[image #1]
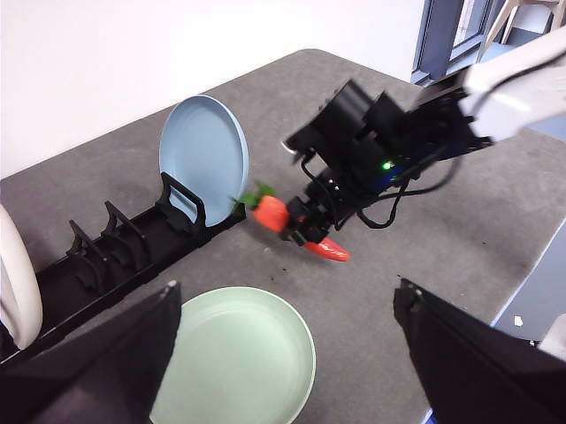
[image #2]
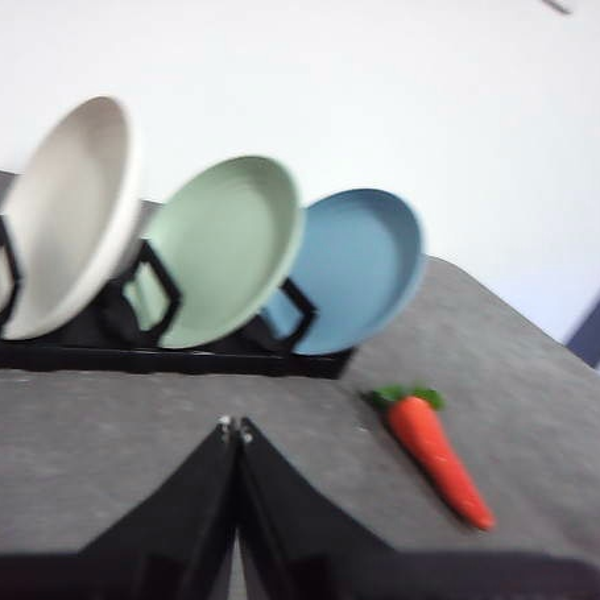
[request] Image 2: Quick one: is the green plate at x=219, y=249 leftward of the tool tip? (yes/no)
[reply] yes
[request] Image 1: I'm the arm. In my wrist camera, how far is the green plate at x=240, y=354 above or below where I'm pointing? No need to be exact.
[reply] 26 cm down
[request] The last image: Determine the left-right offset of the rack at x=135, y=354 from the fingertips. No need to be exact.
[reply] 8 cm to the left
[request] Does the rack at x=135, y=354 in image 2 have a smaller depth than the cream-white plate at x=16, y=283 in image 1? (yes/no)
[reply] no
